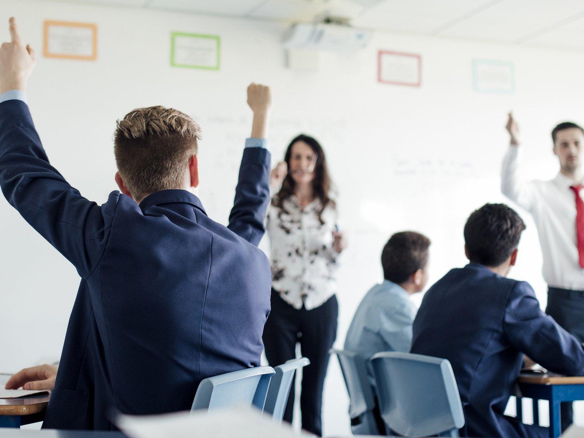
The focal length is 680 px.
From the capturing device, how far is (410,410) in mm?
2055

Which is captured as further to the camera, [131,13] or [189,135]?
[131,13]

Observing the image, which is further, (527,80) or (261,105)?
(527,80)

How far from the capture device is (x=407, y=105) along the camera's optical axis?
4510 millimetres

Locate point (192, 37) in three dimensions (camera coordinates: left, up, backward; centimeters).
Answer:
(60, 109, -405)

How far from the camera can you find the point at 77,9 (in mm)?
3837

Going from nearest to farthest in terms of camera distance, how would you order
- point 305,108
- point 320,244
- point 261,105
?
point 261,105
point 320,244
point 305,108

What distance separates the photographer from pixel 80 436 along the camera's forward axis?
84cm

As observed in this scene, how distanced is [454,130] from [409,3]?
3.34 ft

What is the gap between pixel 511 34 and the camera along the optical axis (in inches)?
180

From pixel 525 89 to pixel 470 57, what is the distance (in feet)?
1.59

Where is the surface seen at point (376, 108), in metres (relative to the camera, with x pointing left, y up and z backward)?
(-0.55, 0.72, -4.43)

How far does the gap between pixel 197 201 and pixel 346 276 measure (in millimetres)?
2966

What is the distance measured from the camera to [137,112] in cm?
141

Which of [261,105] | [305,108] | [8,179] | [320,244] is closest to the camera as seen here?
[8,179]

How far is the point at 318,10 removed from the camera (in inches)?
161

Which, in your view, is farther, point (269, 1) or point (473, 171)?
point (473, 171)

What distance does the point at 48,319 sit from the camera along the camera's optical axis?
3732mm

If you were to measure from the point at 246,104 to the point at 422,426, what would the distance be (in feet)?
8.81

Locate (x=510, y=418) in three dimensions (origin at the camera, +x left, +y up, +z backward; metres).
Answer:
(-0.66, -0.60, -2.06)

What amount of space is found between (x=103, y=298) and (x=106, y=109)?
113 inches

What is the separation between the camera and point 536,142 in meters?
4.81

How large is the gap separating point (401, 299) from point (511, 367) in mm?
534
